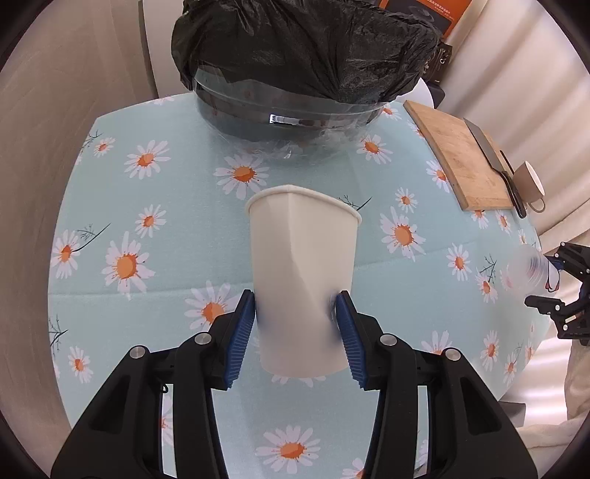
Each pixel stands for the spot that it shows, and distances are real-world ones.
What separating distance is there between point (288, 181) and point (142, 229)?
167 mm

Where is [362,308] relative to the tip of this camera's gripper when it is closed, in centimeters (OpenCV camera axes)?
(6.7, 3.2, 7.6)

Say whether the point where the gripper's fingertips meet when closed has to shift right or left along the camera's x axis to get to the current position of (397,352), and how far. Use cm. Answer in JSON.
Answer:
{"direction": "right", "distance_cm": 3.7}

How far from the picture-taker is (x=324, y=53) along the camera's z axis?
0.111 meters

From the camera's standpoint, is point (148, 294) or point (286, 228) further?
point (148, 294)

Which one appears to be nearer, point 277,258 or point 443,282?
point 277,258

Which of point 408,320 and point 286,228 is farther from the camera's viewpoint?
point 408,320

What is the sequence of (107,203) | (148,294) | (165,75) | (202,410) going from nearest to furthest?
(202,410) < (148,294) < (107,203) < (165,75)

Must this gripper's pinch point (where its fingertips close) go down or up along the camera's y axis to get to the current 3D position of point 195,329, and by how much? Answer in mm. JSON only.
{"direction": "down", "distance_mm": 44}

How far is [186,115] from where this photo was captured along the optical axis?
10.39 inches

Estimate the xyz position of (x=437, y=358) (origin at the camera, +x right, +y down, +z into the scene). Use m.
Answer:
(0.055, 0.045, 0.065)

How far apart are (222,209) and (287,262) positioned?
145 millimetres

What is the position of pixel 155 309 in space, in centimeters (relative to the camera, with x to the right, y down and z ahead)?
(-12.7, 6.4, 17.3)

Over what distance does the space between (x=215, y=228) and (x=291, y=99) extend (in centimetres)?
13.6

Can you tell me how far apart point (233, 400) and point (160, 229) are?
0.177 m

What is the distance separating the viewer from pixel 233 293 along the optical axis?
7.59 inches

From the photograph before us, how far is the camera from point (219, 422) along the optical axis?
14.5 cm

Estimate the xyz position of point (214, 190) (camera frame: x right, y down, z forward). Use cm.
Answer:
(-8.5, -5.3, 22.7)

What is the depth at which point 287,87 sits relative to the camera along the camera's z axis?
137 millimetres

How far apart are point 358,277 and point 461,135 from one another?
16.84 inches

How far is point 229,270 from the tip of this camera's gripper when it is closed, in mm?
91

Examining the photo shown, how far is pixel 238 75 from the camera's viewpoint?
133mm

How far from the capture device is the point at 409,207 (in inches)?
10.40

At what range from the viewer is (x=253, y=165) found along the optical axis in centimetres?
24.6

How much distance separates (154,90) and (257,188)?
1322 mm

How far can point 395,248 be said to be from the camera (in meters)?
0.238

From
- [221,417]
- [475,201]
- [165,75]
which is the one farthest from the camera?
[165,75]
